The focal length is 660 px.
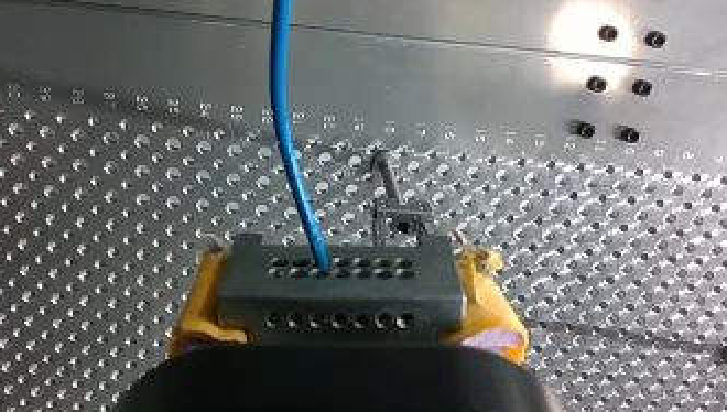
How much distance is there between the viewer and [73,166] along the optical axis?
0.459 meters

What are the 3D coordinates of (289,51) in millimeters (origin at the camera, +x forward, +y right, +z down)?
(441, -49, -101)

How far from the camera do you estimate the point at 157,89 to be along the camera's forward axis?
0.445 m

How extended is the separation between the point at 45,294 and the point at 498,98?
359mm

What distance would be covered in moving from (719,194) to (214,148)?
0.355 meters

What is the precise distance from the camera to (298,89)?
44.9 cm

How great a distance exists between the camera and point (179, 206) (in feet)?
1.543

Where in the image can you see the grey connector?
[338, 283]

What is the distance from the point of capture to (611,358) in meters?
0.520

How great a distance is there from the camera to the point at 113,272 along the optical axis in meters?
0.484

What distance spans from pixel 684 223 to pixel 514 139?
14.1cm

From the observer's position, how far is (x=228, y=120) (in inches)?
17.85

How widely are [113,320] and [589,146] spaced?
37.0 cm

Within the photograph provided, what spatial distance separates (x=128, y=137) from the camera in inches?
17.86

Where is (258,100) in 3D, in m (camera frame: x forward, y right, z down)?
(0.451, -0.071, -0.071)
